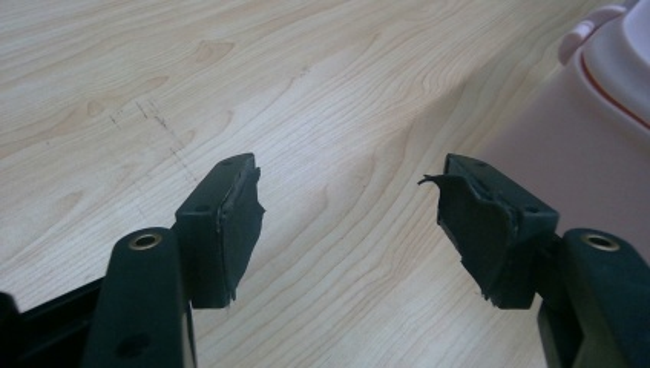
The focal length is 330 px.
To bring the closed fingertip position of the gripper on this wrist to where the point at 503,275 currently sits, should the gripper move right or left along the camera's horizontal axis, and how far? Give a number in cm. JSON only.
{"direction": "right", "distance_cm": 3.2}

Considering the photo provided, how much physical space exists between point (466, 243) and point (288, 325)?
14.1 cm

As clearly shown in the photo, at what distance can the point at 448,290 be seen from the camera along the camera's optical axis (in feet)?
0.742

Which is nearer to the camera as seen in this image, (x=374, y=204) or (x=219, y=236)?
(x=219, y=236)

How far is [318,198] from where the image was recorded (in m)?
0.240

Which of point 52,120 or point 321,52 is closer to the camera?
point 52,120

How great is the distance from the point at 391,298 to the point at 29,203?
0.769 feet

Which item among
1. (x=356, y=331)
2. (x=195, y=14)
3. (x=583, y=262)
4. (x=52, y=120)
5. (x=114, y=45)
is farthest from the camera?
(x=195, y=14)

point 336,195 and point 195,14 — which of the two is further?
point 195,14

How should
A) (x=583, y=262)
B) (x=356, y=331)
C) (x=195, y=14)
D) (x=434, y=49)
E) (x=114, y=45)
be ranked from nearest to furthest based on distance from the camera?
(x=583, y=262), (x=356, y=331), (x=114, y=45), (x=195, y=14), (x=434, y=49)

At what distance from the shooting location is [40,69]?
0.812 ft

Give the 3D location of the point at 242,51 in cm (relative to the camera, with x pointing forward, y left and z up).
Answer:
(29.3, 7.3, 11.7)

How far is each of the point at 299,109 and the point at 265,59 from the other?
0.201ft

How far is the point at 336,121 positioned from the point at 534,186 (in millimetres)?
149

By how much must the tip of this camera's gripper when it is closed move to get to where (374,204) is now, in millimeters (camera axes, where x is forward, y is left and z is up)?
(135, -27, -13)

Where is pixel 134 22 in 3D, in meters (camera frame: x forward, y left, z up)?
(0.286, 0.166, 0.141)

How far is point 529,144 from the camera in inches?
7.32

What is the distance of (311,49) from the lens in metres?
0.309

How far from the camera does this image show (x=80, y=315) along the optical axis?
0.065m

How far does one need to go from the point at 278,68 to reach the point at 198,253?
245 mm

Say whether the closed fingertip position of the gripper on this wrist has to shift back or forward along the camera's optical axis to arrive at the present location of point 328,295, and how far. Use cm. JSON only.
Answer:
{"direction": "forward", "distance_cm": 9.9}

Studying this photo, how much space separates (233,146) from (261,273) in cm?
9.7

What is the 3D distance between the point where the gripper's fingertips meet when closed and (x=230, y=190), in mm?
44

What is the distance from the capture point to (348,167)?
0.257m

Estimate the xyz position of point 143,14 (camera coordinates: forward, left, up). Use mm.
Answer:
(292, 161, 150)

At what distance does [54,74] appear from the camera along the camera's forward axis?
0.813 ft

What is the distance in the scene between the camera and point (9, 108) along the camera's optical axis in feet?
0.751
